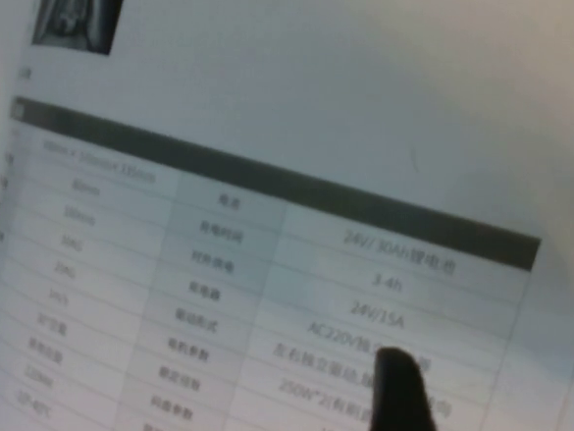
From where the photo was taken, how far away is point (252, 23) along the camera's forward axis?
6.24 inches

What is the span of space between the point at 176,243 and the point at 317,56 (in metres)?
0.061

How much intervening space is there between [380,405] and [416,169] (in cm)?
6.7

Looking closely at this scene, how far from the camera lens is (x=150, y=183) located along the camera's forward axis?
163mm

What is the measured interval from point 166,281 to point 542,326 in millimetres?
93

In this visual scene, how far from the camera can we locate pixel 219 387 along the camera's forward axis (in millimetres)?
152

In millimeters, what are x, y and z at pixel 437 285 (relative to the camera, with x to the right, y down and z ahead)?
(35, 16, 140)

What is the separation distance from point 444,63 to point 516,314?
0.200ft

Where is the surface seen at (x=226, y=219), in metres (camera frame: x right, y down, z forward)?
(-0.016, 0.001, 0.155)

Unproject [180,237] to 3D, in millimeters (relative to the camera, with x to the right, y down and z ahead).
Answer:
(-29, 6, 159)

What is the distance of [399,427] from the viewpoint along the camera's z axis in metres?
0.087

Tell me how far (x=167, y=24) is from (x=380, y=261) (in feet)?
0.288

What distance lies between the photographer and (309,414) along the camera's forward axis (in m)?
0.145

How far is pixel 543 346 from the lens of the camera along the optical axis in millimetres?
133

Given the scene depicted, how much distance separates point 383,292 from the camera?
0.143 m

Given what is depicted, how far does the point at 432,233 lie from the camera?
14.1 centimetres

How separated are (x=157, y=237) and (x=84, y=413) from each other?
0.176 feet

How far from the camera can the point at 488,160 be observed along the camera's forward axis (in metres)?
0.139
